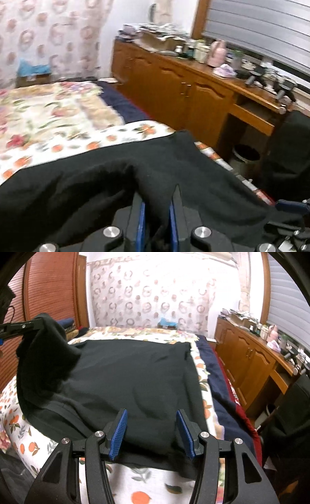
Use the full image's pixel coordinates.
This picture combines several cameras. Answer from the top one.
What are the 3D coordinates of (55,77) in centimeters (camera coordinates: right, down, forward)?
(-99.7, -50.0, 190.6)

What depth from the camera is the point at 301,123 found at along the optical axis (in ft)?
2.001

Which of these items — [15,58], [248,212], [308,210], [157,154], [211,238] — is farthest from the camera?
[15,58]

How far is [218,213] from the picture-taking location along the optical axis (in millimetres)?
277

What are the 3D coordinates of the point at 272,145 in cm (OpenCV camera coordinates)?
(46.3, 7.3, 73.2)

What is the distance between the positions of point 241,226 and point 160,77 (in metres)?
1.569

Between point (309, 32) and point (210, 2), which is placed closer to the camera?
point (309, 32)

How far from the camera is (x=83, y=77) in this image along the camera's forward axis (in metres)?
2.090

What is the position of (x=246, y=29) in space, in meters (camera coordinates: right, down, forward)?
(0.761, -0.825, 1.518)

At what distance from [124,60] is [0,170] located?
1.982m

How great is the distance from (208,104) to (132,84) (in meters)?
0.923

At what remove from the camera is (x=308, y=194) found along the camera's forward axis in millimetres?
566

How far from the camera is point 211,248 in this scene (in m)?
0.064

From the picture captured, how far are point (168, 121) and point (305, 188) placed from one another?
4.201ft

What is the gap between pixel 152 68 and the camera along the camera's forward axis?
1.795 metres

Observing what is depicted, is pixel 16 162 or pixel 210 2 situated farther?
pixel 210 2

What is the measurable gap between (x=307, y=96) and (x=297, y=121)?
0.773 m

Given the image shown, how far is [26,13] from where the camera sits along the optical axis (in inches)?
56.44

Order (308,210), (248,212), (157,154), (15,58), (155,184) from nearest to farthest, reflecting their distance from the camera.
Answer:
(155,184) → (308,210) → (248,212) → (157,154) → (15,58)

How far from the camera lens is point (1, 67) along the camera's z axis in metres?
1.504

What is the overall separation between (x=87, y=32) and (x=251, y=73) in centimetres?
157.6

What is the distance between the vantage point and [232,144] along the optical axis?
1.549 m

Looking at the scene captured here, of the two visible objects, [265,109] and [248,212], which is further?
[265,109]
